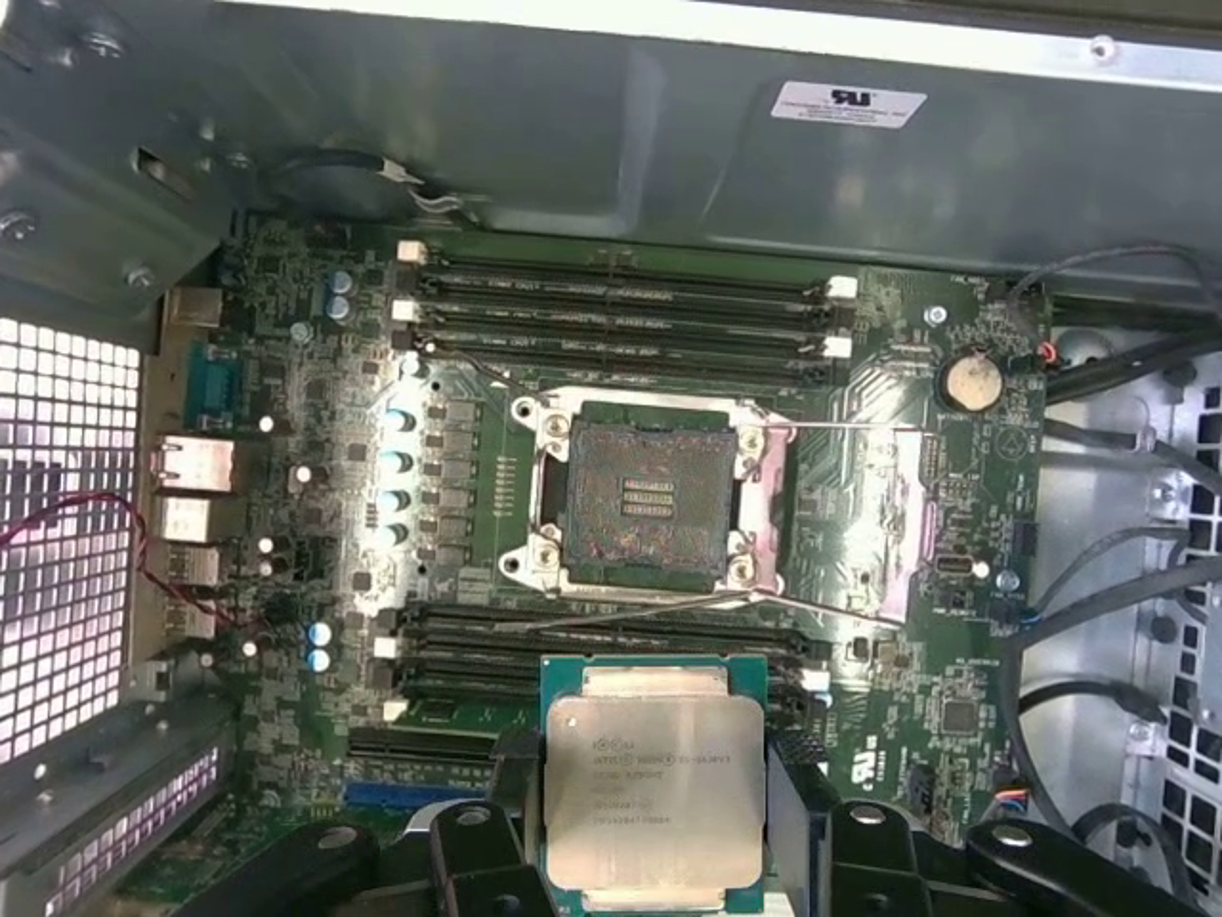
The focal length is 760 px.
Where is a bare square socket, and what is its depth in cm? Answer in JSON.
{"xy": [653, 501], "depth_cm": 27.3}
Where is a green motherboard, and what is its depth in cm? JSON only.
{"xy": [289, 480], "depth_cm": 27.3}
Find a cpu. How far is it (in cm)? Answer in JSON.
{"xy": [653, 791], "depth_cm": 14.4}
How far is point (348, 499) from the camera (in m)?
0.274
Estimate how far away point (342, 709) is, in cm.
27.6
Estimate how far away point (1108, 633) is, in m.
0.294
